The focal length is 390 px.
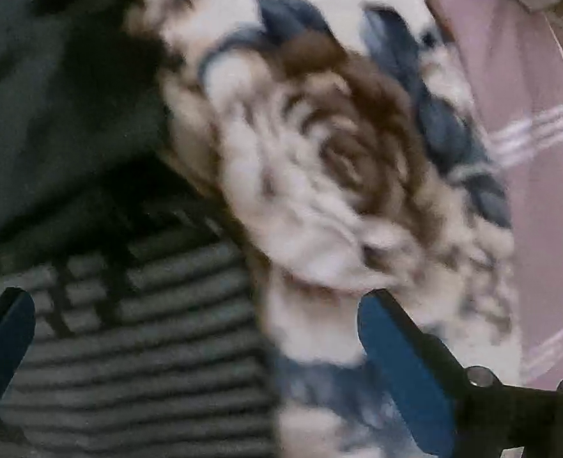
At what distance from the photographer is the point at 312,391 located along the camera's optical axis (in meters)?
0.255

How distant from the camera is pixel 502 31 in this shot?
0.239 meters

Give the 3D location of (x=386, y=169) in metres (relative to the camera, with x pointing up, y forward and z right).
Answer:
(0.036, 0.248, 0.069)

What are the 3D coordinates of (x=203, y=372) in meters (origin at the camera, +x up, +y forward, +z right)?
(-0.095, 0.243, -0.047)

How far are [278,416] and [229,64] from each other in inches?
9.63

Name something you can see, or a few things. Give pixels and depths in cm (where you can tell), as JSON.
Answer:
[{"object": "pink checked sheet", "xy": [549, 128]}, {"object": "floral blanket", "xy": [338, 142], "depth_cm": 24.8}]

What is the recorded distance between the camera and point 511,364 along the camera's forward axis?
0.252m

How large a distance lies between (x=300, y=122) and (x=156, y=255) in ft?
0.412

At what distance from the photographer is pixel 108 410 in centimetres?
23.2

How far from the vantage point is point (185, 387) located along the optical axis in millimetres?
241

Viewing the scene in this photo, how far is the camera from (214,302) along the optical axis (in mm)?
244

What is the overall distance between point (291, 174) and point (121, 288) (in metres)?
0.132

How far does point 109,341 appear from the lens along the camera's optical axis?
23.4 cm

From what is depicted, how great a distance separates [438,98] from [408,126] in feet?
0.102

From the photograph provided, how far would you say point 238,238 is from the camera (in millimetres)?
251
